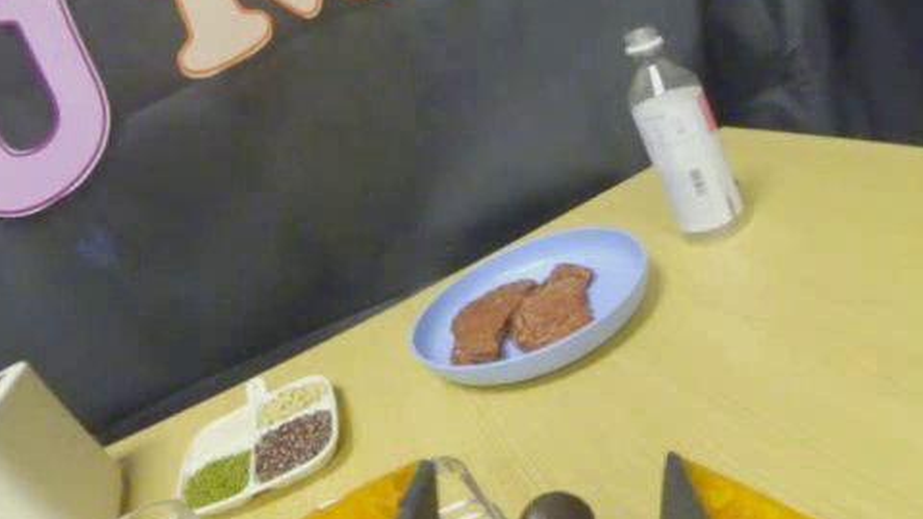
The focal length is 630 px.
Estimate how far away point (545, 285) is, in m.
0.54
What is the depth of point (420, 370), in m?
0.51
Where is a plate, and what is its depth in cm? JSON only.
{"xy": [602, 248], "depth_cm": 56.8}
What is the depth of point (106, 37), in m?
0.56
